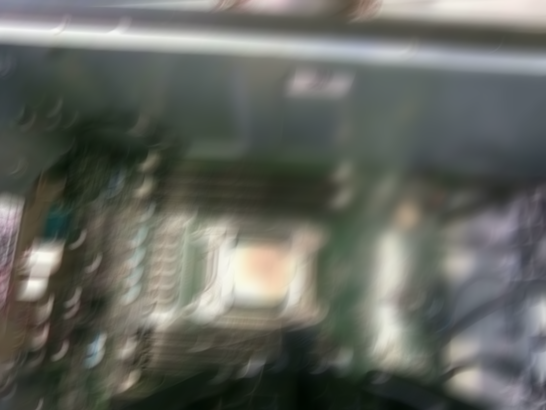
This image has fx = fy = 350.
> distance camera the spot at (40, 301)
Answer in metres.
0.246 m.
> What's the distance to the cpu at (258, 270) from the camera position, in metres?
0.262 m.
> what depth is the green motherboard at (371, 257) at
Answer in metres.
0.273 m.
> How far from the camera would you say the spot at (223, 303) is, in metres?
0.257 m.
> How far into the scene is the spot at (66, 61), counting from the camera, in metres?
0.164 m.
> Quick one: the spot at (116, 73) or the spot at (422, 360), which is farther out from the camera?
The spot at (422, 360).
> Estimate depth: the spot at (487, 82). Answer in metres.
0.163 m.
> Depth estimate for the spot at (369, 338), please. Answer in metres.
0.261 m.
